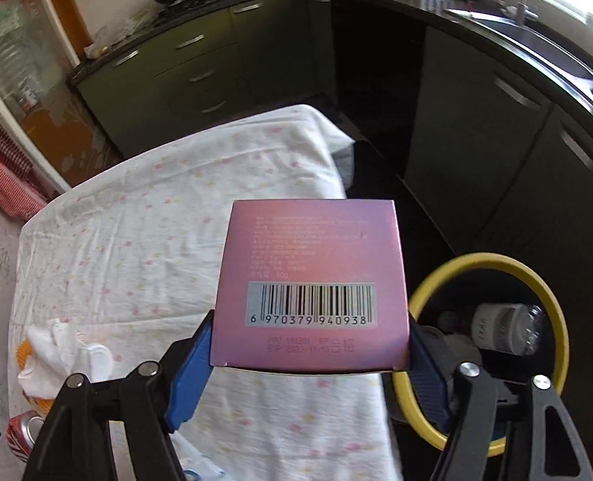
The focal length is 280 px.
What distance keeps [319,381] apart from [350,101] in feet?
4.224

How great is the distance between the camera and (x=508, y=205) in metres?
0.525

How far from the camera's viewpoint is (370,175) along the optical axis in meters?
1.134

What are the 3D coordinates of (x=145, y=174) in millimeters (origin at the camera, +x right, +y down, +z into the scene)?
(-212, -93, 335)

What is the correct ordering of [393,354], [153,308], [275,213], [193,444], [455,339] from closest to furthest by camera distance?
[393,354] < [275,213] < [193,444] < [153,308] < [455,339]

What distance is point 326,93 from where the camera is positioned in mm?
1446

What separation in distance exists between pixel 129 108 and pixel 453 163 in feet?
5.008

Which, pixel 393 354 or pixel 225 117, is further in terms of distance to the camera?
pixel 225 117

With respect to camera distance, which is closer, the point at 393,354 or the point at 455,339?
the point at 393,354

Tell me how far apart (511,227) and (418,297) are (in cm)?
51.0

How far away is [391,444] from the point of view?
165 millimetres

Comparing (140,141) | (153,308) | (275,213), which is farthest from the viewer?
(140,141)

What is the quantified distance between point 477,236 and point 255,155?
0.709 meters

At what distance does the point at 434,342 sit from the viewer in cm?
8.3

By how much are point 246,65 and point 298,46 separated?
0.983 ft

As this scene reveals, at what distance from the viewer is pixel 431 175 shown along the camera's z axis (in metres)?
0.832

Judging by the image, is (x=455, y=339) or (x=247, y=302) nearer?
(x=247, y=302)

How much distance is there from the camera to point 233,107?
141.7cm

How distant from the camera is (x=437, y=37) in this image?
18.96 inches

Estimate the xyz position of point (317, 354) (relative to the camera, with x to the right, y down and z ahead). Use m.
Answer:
(0.008, 0.041, 0.094)

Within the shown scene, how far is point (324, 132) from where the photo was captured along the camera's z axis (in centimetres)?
37.4

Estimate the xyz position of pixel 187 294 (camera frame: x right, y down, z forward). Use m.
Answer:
(-0.107, 0.053, 0.251)

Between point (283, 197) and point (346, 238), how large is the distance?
186 mm
